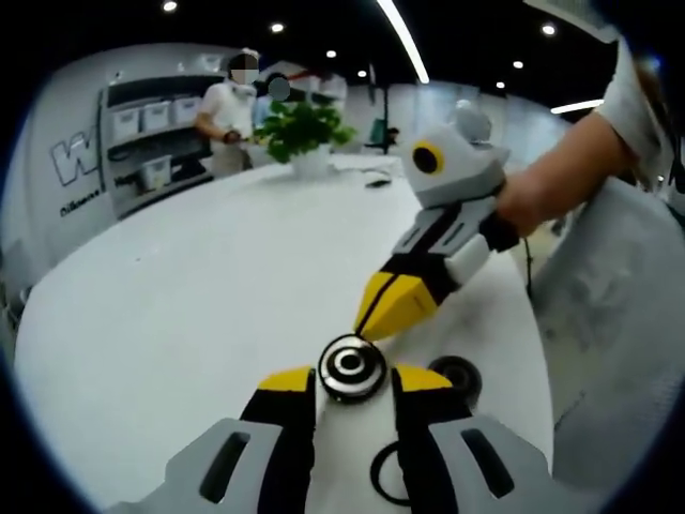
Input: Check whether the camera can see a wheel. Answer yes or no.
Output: yes
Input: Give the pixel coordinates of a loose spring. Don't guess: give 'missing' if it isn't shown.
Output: missing
